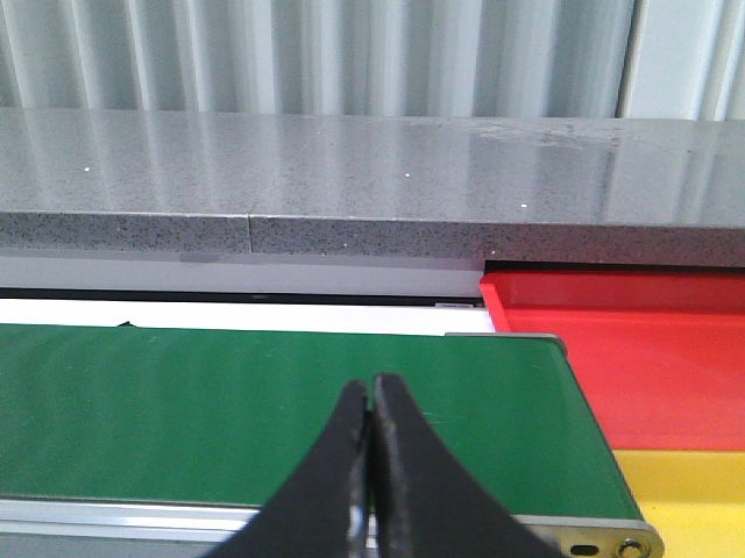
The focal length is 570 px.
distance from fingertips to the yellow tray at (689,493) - 30.3 centimetres.
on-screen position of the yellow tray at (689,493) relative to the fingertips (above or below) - Below.
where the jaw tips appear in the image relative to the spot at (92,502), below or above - Above.
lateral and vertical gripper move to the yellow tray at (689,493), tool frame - 18.2 centimetres right; 17.1 centimetres down.
